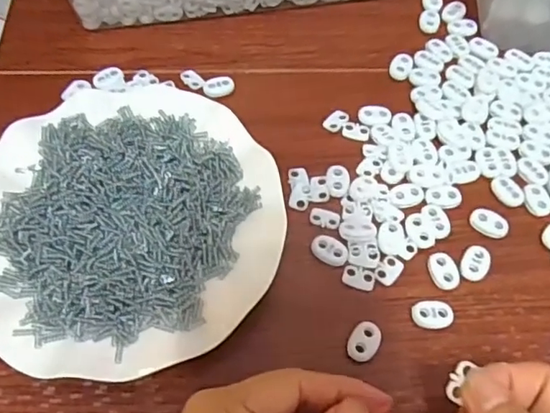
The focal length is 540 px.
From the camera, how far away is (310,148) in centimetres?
36.6

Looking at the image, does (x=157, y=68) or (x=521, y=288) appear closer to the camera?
(x=521, y=288)

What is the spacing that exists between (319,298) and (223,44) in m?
0.215

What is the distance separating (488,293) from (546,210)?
0.072 metres

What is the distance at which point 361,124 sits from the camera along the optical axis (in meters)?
0.376

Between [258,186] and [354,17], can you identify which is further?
[354,17]

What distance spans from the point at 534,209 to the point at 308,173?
0.144m

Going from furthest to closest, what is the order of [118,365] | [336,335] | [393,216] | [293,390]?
[393,216], [336,335], [118,365], [293,390]

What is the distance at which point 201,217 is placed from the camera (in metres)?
0.318

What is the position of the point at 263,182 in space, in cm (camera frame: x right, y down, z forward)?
(-0.7, -1.5, 32.8)

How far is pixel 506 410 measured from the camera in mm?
227

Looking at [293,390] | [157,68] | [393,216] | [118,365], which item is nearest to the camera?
[293,390]

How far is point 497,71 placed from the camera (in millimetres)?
401

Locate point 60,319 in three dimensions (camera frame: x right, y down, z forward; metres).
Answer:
(-0.114, 0.060, 0.279)

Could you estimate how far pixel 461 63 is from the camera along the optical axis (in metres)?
0.407

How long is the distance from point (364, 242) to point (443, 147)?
9.1 cm

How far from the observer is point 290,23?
0.430m

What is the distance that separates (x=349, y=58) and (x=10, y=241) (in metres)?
0.270

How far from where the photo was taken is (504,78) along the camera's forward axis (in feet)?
1.312

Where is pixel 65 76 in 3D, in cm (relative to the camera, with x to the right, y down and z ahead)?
(-15.4, -9.5, 38.5)

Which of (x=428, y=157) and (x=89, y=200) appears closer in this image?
(x=89, y=200)

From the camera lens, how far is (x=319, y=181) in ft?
1.154
